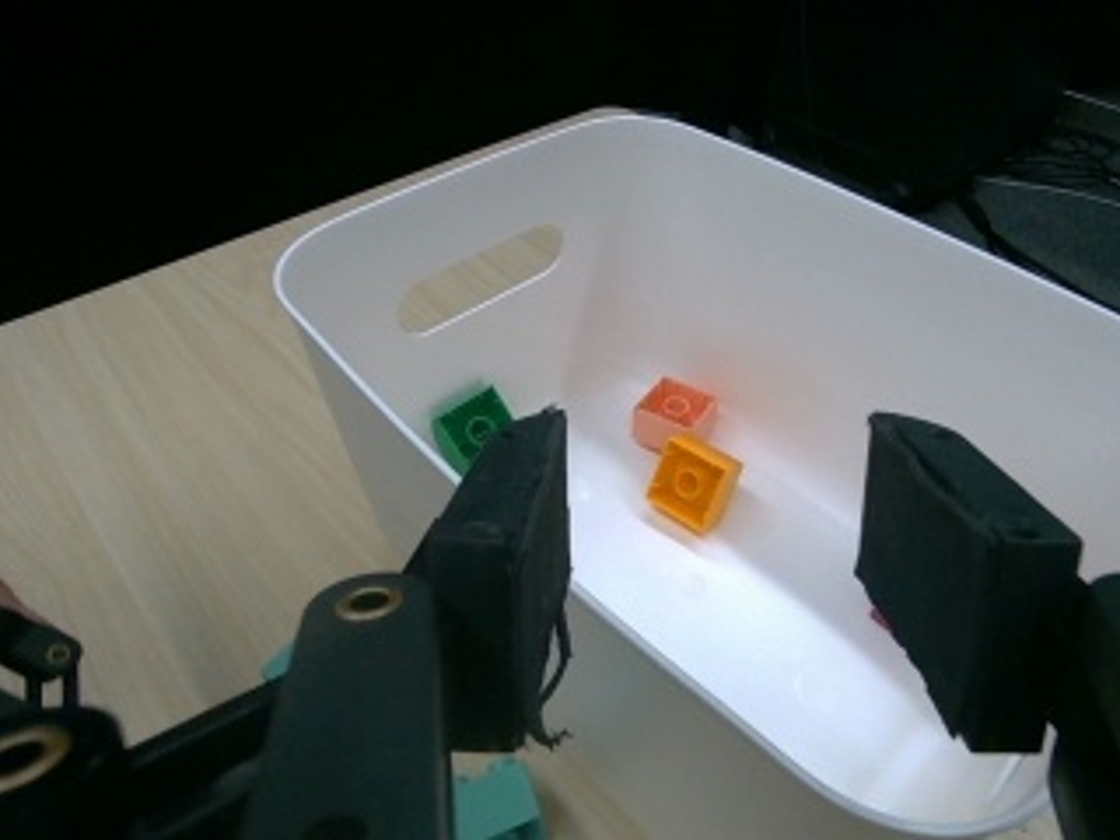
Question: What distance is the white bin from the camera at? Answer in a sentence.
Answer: It's roughly 10 in from the lens.

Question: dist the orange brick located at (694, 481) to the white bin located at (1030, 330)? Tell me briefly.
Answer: 6 in or so.

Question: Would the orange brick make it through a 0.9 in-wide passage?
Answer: No.

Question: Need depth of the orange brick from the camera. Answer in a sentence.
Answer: I'd estimate 13 in.

